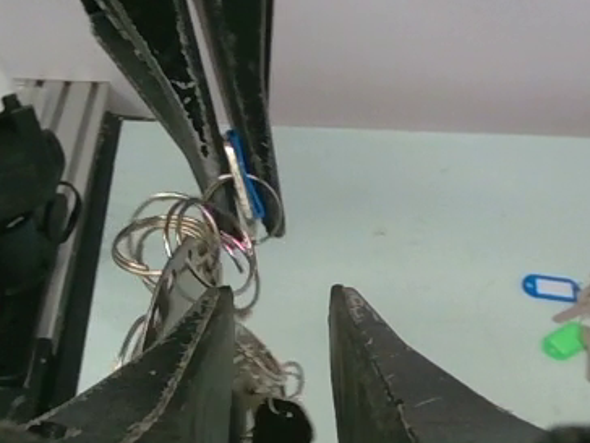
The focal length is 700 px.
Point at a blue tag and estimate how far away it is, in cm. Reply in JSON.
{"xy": [543, 286], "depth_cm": 58.4}
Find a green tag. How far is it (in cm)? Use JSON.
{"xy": [563, 343], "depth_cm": 53.7}
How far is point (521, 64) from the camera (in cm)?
80.0
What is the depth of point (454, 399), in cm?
8.5
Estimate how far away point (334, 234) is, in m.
0.614
